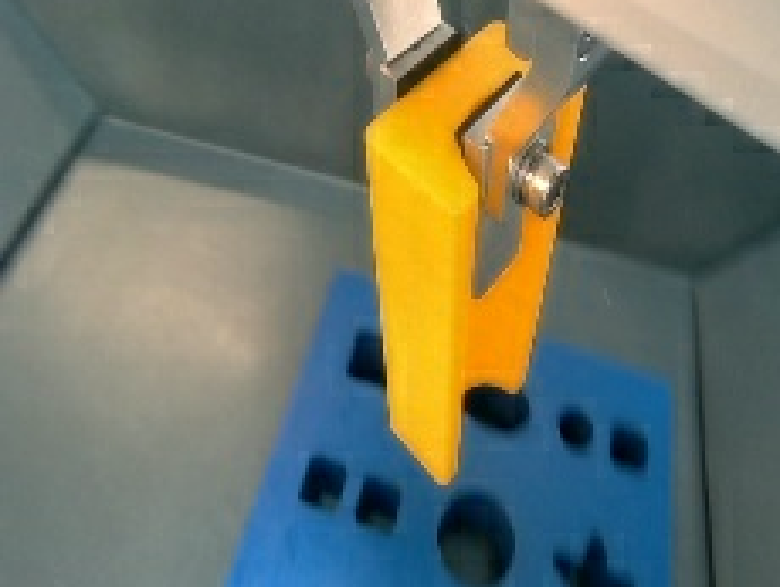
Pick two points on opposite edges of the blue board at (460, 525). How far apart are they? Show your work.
True size ≈ 23.7 cm
Opposite edges: (249, 525), (669, 525)
Size in pixels = 669 - 249 = 420 px
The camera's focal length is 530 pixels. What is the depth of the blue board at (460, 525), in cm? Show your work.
Distance = focal length × true size / size in pixels = 530 × 23.7 / 420 = 29.9 cm
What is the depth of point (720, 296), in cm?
41.0
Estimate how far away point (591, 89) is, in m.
0.37
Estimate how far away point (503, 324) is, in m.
0.18
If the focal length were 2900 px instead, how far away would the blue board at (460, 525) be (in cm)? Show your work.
Distance = focal length × true size / size in pixels = 2900 × 23.7 / 420 = 163.6 cm
